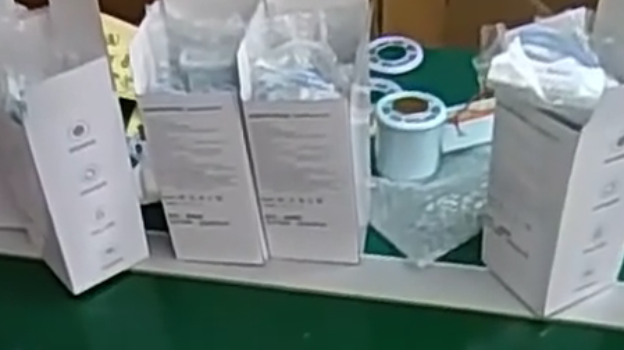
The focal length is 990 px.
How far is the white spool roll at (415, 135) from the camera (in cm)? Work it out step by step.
Edges: (410, 90), (410, 181)
True size ≈ 7.5 cm
Size in pixels = 181 - 90 = 91 px
Distance = focal length · true size / size in pixels = 990 · 7.5 / 91 = 81.6 cm
